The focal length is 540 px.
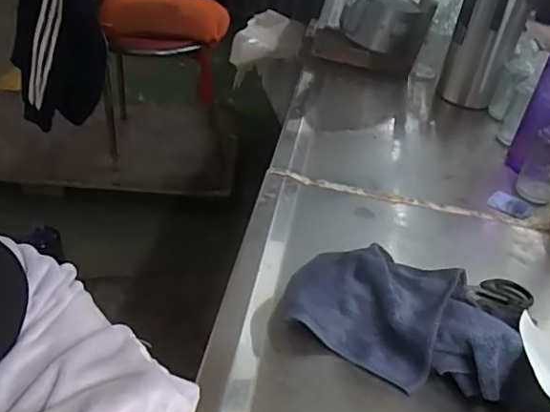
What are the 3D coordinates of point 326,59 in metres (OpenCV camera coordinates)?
(0.099, -0.282, 1.034)

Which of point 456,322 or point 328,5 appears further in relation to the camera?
point 328,5

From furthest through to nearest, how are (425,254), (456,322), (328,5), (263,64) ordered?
(263,64) → (328,5) → (425,254) → (456,322)

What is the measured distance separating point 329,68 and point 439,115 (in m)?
0.226

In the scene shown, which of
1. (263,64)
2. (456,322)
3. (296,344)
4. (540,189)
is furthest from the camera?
(263,64)

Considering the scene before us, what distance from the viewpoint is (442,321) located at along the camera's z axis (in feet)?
1.429

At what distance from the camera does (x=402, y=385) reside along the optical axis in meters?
0.450

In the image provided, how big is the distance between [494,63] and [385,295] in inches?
24.09

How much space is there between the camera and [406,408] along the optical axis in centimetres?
43.6

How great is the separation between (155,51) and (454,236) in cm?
116.3

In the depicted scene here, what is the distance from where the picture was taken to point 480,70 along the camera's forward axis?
921 mm

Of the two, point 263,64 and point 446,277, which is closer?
point 446,277

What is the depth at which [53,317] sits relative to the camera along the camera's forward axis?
0.312m

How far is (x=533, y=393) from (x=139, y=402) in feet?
1.030

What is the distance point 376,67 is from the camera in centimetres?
102.5

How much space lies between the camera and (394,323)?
17.85 inches

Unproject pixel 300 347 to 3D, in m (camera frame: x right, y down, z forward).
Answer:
(0.023, 0.124, 0.478)

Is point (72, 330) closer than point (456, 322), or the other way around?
point (72, 330)

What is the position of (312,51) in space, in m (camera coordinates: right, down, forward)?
(0.072, -0.295, 1.023)

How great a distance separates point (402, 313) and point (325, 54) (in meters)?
0.687

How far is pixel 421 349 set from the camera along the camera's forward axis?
0.439 meters

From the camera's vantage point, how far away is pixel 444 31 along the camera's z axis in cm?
99.9

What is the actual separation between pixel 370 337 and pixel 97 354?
0.250 m
